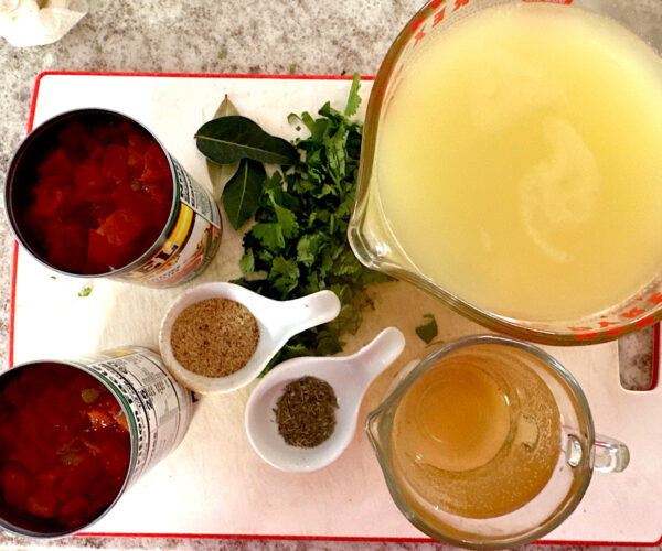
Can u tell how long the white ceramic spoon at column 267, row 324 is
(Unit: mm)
about 91 millimetres

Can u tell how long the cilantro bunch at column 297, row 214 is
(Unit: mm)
about 139 millimetres

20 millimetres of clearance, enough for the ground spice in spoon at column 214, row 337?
no

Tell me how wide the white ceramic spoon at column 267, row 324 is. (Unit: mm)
about 46 millimetres

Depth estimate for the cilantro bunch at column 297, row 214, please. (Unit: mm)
about 453 millimetres

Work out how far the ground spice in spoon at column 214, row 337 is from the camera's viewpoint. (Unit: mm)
about 446 millimetres

